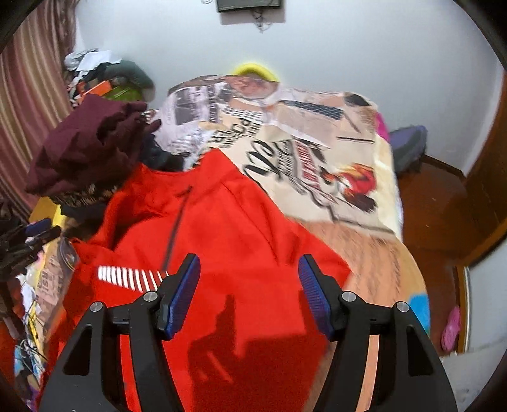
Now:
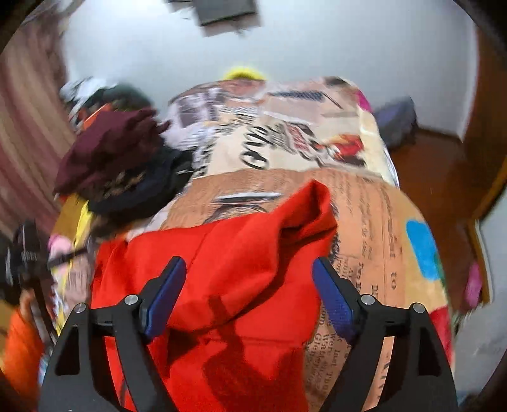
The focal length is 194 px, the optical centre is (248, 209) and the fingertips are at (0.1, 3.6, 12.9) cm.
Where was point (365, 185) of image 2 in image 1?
[378, 250]
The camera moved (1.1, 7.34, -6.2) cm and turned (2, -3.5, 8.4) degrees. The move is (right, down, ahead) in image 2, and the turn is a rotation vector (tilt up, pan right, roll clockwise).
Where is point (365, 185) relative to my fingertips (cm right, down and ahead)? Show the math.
Match in image 1: (378, 250)
Lens distortion: too large to triangulate
Depth by eye ≈ 26.2 cm
Right of the camera ≈ 18.4 cm
Down from the camera ≈ -3.6 cm
From the fingertips = (right, down, depth) − fingertips = (18.4, -3.6, 26.2) − (0.1, 3.6, 12.9) = (18.3, -7.2, 13.3) cm
Is that point where the fingertips would close? no
